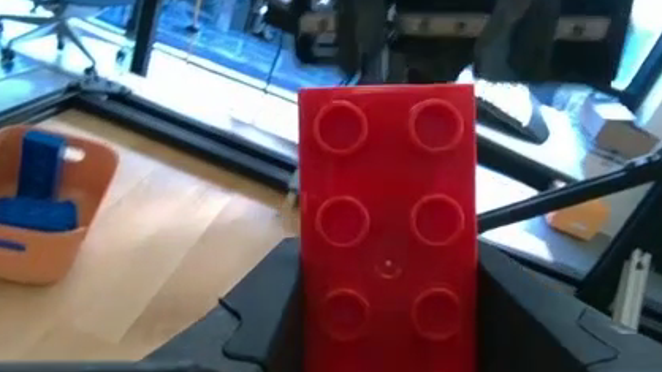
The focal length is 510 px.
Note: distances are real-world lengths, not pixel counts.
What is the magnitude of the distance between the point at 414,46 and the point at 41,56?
317.8 centimetres

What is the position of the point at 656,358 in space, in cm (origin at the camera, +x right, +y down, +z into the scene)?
(3.9, 2.1, 6.0)

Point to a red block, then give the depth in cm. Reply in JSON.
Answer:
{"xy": [390, 255], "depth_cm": 9.2}

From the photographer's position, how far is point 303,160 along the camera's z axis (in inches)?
3.67

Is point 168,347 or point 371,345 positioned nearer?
point 168,347

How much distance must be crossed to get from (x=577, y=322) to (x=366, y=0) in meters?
0.24

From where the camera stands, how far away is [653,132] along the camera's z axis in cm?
300.3

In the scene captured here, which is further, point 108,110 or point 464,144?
point 108,110

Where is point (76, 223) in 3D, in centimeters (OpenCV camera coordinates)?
(-22.6, 3.4, 45.7)

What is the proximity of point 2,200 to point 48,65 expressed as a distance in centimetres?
281.9

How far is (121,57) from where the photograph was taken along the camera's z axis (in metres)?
3.13

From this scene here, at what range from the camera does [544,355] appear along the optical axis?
6.8cm

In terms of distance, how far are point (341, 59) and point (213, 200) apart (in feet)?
1.16

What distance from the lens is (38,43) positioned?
9.855 ft

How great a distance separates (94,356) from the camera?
1.214 ft

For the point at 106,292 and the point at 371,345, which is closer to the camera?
the point at 371,345

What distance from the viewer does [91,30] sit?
321.6 cm

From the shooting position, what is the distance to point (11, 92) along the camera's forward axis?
2465 mm
